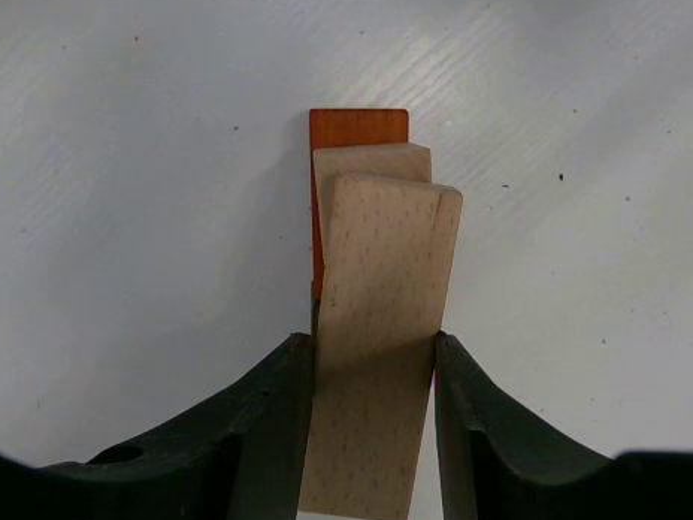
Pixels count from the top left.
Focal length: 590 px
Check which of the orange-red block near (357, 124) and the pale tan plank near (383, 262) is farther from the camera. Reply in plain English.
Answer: I'd go with the orange-red block.
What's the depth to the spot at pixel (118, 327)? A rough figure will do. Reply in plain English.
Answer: The spot at pixel (118, 327) sits about 22cm away.
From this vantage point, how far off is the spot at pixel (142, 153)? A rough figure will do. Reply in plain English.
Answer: About 20cm.
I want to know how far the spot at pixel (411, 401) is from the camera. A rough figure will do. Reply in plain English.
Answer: The spot at pixel (411, 401) sits about 14cm away.
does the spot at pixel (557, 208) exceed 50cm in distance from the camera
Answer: no
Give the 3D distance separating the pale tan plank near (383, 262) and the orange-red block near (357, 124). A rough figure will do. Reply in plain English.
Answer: ~5cm
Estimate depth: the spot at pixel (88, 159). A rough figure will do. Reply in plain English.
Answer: 20cm.
